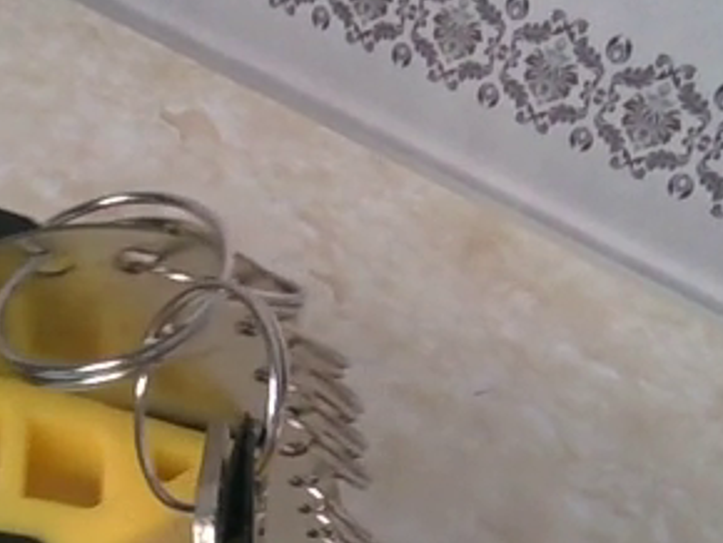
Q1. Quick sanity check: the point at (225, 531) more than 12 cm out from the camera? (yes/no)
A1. No

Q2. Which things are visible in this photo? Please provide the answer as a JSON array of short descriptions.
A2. ["linked silver metal rings", "yellow object with square openings", "metal plate with a row of small clips or hooks", "white item with a grey ornamental pattern", "mottled beige surface"]

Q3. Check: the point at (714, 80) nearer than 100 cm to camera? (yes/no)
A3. Yes

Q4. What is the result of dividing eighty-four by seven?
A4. Twelve.

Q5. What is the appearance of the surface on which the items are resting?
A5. A mottled beige, stone-like surface.

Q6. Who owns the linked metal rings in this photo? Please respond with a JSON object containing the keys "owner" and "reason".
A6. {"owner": null, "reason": "The photo does not show who owns the rings."}

